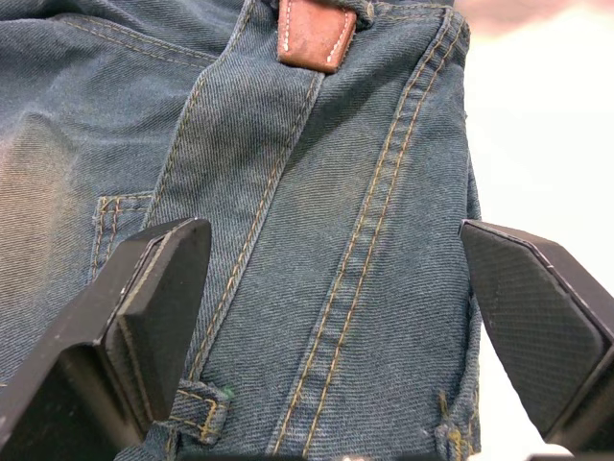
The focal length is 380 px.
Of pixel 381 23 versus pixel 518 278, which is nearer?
pixel 518 278

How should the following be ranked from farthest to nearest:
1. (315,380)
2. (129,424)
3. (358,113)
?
(358,113)
(315,380)
(129,424)

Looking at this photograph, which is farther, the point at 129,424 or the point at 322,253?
the point at 322,253

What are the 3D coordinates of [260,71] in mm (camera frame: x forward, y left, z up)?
(162, 21, 69)

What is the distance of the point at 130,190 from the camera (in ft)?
0.532

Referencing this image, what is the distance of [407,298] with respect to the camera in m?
0.134

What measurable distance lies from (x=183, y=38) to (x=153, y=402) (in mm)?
182

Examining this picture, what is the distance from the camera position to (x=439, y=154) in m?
0.162

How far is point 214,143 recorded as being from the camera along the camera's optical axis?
0.155 metres

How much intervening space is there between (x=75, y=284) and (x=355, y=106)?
5.46 inches

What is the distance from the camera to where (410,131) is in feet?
0.542

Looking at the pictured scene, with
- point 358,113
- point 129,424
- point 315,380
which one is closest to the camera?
point 129,424

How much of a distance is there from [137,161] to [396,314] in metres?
0.128

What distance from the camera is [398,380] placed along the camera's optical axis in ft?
0.398

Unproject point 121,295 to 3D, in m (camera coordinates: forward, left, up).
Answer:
(0.061, 0.031, -0.011)

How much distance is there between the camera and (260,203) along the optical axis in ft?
0.505

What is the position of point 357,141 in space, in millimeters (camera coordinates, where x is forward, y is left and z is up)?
(165, -22, 39)

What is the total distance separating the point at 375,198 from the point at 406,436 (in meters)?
0.085

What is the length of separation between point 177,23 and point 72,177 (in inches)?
3.71

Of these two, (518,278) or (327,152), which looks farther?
(327,152)

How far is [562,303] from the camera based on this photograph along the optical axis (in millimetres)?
63

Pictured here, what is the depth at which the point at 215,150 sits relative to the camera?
0.156 metres

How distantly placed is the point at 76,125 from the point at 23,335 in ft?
0.331
